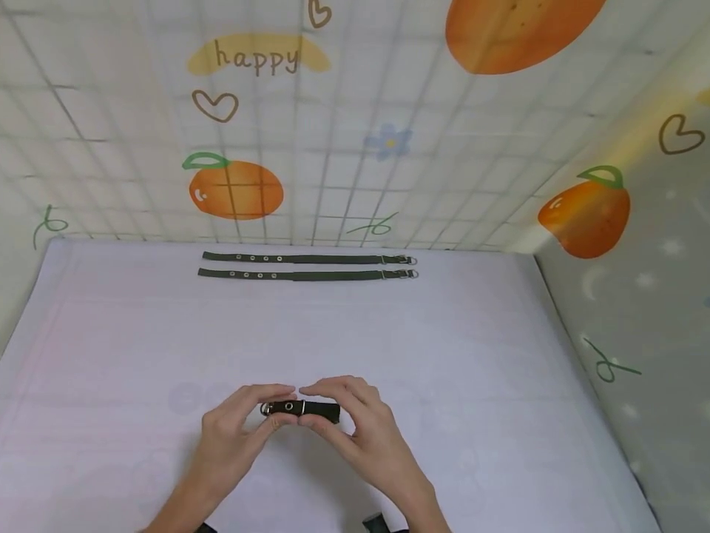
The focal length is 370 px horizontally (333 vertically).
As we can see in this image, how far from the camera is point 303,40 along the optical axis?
0.40 m

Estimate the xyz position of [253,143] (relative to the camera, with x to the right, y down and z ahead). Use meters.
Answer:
(-0.145, -0.197, 0.514)

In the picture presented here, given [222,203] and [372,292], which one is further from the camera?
[372,292]

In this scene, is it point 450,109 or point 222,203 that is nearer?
point 450,109

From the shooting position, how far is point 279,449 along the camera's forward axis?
55.1 cm

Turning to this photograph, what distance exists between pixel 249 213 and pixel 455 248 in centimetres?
44.0

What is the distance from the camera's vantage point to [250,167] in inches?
21.78

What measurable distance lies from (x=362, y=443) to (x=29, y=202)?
0.69m

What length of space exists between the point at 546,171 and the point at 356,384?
0.47 m

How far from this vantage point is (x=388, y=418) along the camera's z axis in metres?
0.41

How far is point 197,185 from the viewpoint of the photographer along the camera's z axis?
0.57 metres

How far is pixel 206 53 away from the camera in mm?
389

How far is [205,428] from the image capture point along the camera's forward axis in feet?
1.22

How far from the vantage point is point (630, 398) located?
607mm

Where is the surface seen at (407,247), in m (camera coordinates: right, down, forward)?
(0.109, -0.045, 0.805)

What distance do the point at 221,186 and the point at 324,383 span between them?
1.252ft

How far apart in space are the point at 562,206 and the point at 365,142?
43.0 centimetres

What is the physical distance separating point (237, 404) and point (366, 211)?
430 millimetres

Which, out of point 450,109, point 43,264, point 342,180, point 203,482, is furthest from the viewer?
point 43,264

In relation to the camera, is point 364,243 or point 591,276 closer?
point 591,276

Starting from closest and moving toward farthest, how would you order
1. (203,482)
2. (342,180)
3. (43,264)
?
(203,482)
(342,180)
(43,264)

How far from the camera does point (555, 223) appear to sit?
2.502 ft

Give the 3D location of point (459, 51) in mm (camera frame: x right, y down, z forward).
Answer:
(113, -260, 420)
